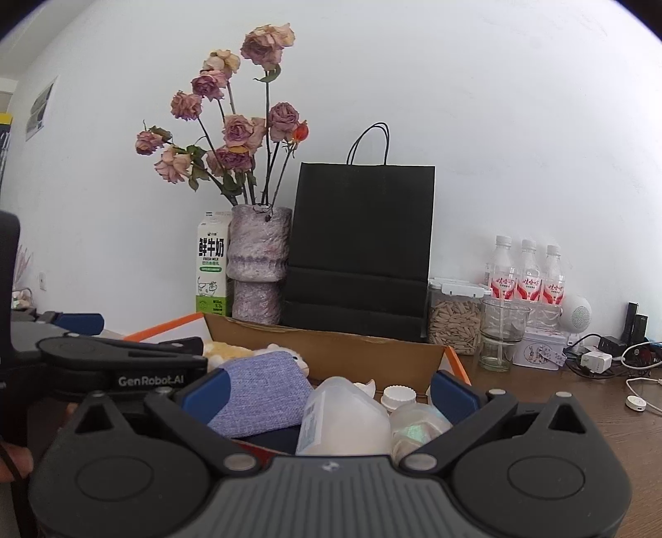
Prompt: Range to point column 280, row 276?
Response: Around 59.3 cm

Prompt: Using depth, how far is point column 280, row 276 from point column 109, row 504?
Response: Around 56.8 cm

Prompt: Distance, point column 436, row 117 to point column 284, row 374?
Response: Around 59.9 cm

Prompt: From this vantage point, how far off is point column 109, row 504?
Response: Around 3.4 cm

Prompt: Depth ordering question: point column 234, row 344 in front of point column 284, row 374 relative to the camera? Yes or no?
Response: No

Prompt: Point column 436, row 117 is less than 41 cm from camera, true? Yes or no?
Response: No

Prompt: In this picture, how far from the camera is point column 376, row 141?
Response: Around 57.5 cm

